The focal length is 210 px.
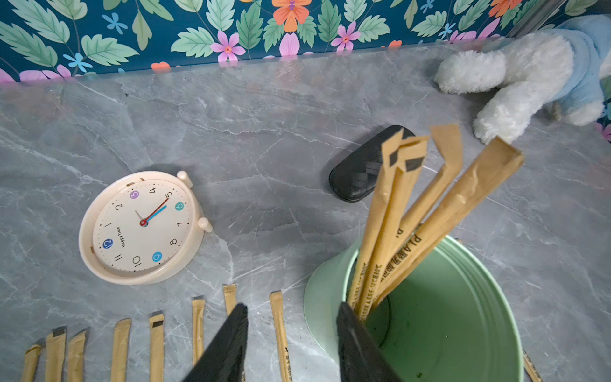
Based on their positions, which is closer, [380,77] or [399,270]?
[399,270]

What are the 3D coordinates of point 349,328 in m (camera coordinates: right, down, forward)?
(0.020, 0.046, 0.077)

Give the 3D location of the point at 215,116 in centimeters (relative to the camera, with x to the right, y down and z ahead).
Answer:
(-13.3, -11.8, 35.8)

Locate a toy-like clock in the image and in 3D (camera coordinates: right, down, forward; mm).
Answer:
(142,228), at (-179, 40, 250)

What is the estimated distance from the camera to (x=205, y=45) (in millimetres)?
397

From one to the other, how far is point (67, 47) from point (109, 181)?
0.783 ft

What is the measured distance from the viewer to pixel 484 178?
0.098 m

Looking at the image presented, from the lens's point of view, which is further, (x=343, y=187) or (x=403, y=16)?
(x=403, y=16)

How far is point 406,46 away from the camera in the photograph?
0.480m

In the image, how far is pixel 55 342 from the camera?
0.224 m

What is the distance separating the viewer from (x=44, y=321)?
0.231 meters

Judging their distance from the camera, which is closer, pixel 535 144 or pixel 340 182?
pixel 340 182

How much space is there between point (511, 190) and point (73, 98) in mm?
734

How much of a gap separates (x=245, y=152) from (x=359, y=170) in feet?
0.572

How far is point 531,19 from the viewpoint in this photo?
1.690ft

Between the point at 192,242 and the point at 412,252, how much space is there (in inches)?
8.95

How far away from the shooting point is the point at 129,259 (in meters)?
0.236

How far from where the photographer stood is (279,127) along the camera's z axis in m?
0.358
